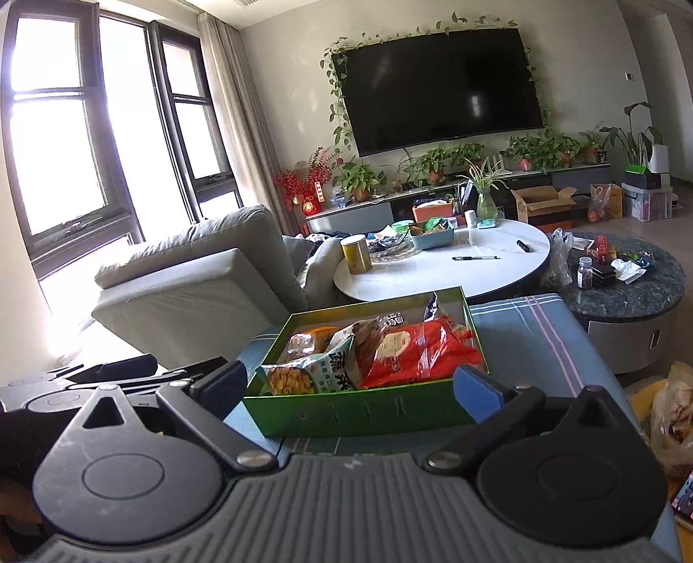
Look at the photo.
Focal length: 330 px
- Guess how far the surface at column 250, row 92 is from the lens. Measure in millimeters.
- ~2274 mm
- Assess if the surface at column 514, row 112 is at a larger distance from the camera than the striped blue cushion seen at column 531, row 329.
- yes
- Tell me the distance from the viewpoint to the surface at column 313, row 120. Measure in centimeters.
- ~242.7 cm
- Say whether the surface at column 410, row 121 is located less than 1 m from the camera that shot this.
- no
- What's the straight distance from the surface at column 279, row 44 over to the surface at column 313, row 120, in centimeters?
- ~78.9 cm
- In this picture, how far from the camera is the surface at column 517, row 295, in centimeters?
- ~76.8 cm
